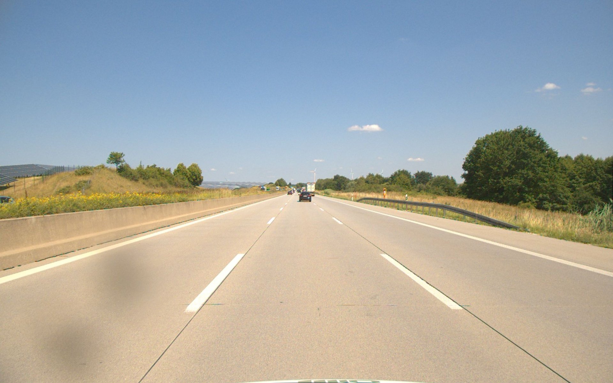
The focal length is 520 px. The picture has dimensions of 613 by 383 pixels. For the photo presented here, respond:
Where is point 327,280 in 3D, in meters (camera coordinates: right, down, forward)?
(0.27, 1.50, 8.85)

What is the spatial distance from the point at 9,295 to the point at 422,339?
5.83m

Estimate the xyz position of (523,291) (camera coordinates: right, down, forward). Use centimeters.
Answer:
(329, 152, 801)

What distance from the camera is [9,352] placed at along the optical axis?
4.80m

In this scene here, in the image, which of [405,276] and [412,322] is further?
[405,276]

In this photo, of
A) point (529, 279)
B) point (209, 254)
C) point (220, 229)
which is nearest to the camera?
point (529, 279)

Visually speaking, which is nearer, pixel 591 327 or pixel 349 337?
pixel 349 337

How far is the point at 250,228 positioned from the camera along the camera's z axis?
20.8 m

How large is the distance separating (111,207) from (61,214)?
12.0ft

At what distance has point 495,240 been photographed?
650 inches

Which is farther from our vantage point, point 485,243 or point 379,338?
point 485,243

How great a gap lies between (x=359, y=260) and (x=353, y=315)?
200 inches

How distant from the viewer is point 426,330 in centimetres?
570

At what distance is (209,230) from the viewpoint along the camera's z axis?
19.4 m

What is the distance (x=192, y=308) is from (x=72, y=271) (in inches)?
163

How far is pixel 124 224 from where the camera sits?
55.1 ft

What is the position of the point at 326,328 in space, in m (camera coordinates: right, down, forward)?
(0.16, 1.47, 5.70)

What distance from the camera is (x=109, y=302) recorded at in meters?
7.01

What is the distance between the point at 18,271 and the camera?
9.55 meters

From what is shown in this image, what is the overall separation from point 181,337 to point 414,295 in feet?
12.2

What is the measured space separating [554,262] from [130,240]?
453 inches

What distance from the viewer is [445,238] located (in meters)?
17.0

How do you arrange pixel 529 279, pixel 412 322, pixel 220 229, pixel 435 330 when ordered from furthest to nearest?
pixel 220 229 → pixel 529 279 → pixel 412 322 → pixel 435 330
